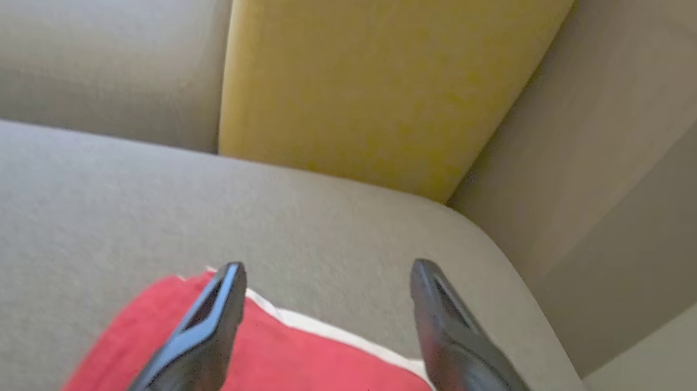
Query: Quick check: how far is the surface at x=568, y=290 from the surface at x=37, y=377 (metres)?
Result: 0.436 metres
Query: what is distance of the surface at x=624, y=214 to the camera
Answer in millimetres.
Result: 373 millimetres
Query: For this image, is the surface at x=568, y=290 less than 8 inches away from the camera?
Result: no
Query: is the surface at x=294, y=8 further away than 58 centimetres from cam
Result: no
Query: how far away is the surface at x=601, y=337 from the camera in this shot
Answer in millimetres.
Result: 415 millimetres
